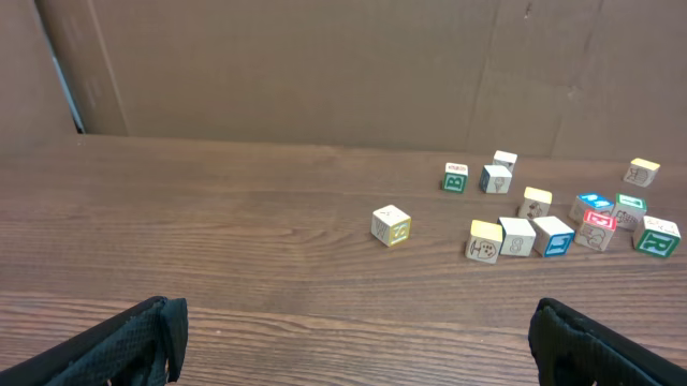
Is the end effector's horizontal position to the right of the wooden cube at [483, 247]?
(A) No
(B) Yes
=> (A)
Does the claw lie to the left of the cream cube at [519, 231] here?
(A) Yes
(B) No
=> (A)
